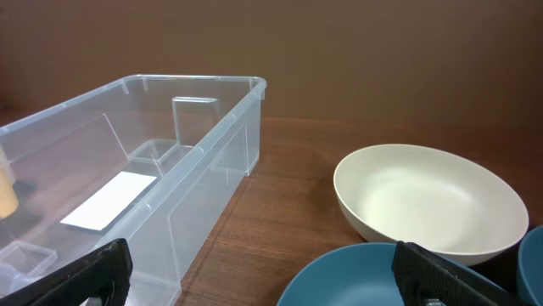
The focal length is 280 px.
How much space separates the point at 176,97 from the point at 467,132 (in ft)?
1.84

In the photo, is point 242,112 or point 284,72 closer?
point 242,112

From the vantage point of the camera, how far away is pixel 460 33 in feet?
1.56

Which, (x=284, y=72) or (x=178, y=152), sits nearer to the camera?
(x=178, y=152)

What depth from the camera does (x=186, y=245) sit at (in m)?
0.28

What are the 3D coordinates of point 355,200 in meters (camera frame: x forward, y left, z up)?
(0.364, -0.114, -0.064)

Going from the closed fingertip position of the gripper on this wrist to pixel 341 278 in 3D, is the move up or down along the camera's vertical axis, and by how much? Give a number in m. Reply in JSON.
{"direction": "down", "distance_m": 0.082}

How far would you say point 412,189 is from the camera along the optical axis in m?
0.39

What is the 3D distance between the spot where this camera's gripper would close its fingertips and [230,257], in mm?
236

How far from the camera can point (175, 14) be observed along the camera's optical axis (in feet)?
1.90

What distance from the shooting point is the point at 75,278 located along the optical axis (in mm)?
67

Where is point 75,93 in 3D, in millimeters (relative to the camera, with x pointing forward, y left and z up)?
(753, 533, 160)

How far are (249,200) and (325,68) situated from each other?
0.32 m

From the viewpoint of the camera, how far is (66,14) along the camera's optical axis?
63.9cm

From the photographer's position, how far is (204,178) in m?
0.28

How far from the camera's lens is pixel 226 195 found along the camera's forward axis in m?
0.37

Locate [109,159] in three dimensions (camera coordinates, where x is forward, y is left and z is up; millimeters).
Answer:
(461, 268, -12)

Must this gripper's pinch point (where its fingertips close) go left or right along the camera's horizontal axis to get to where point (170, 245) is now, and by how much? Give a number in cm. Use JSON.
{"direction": "left", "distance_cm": 8.8}

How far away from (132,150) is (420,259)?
523 millimetres

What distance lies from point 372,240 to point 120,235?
23.8 centimetres

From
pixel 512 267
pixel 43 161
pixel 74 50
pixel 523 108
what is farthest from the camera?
pixel 74 50

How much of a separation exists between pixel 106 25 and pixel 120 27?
36mm

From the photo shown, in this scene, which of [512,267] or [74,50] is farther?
[74,50]

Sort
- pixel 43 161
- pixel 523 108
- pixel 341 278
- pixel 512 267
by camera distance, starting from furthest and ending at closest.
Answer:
1. pixel 523 108
2. pixel 43 161
3. pixel 512 267
4. pixel 341 278

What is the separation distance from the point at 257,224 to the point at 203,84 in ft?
0.86

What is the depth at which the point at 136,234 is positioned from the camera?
0.19 m

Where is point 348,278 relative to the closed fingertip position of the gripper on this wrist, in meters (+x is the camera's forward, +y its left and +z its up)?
(0.160, -0.074, -0.082)
